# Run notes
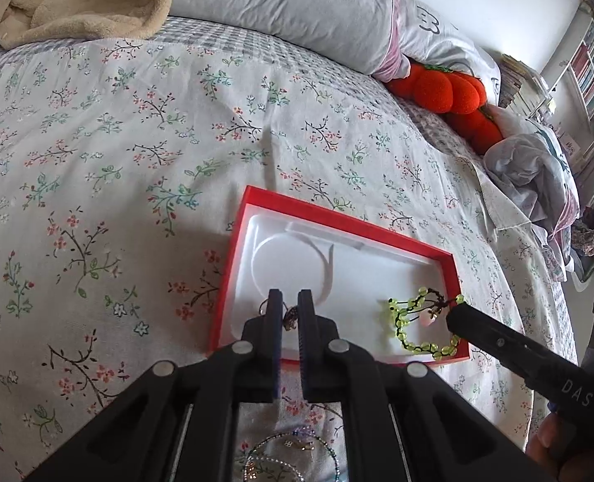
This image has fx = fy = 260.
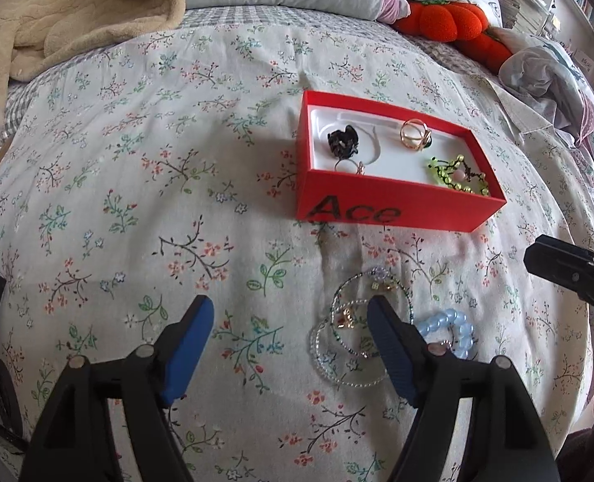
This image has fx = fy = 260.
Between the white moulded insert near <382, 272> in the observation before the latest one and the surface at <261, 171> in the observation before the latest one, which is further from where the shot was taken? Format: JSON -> {"result": "surface at <261, 171> in the observation before the latest one"}
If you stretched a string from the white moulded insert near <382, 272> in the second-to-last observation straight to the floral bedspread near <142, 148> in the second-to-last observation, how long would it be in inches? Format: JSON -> {"result_in": 9.4}
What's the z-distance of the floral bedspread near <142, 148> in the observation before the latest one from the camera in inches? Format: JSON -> {"result_in": 8.0}
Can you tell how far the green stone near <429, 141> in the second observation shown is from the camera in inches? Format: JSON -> {"result_in": 7.4}
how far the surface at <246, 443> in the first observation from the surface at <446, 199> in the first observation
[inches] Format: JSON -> {"result_in": 17.4}
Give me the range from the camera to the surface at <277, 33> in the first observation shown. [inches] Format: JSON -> {"result_in": 17.6}
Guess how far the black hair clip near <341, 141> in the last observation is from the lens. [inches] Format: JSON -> {"result_in": 6.9}
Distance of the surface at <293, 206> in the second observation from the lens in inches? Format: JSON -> {"result_in": 7.9}
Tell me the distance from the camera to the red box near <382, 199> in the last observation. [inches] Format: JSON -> {"result_in": 6.5}
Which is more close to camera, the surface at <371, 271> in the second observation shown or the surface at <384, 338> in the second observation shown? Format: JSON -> {"result": "surface at <384, 338> in the second observation shown"}
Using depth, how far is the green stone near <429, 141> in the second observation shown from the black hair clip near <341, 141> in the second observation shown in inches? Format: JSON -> {"result_in": 3.3}
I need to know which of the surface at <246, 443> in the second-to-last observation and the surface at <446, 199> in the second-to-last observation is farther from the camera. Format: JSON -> {"result": "surface at <446, 199> in the second-to-last observation"}
